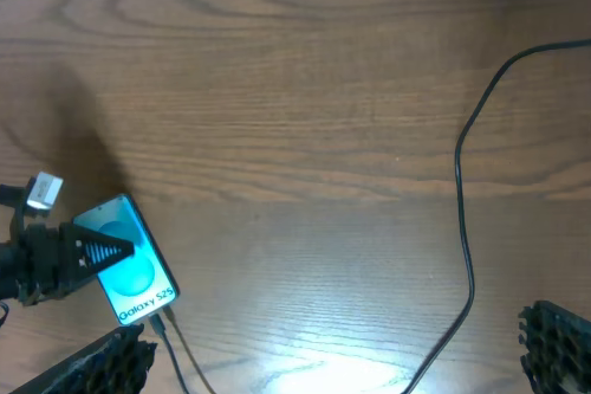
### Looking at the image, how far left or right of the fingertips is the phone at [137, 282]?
left: 21.9 centimeters

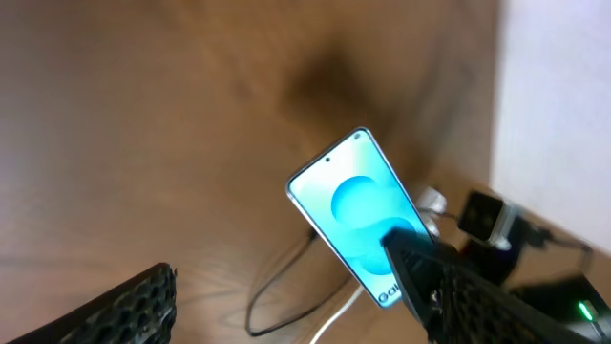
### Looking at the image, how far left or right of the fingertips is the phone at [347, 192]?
right: 2.8 centimeters

